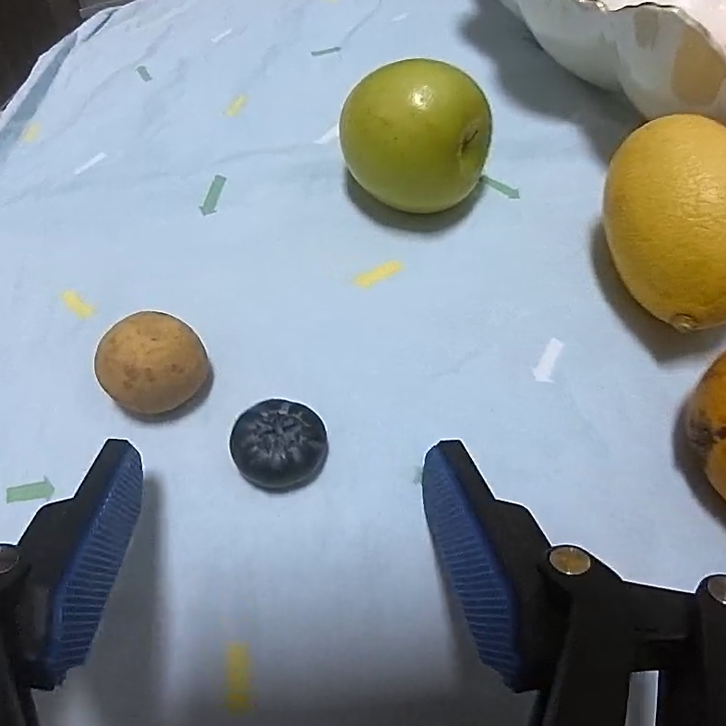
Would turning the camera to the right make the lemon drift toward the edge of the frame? no
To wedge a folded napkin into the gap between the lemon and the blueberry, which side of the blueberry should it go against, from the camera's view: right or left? right
